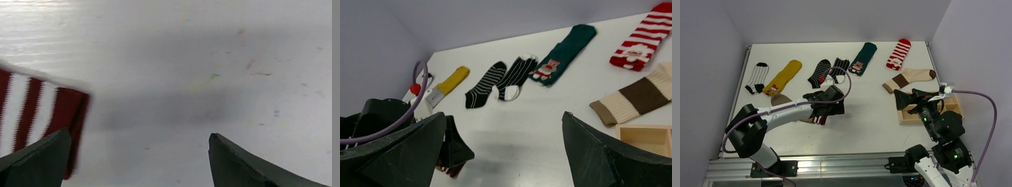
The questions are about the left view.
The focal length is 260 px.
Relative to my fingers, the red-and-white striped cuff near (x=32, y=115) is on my left.
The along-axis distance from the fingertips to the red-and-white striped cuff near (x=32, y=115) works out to 0.034 m.
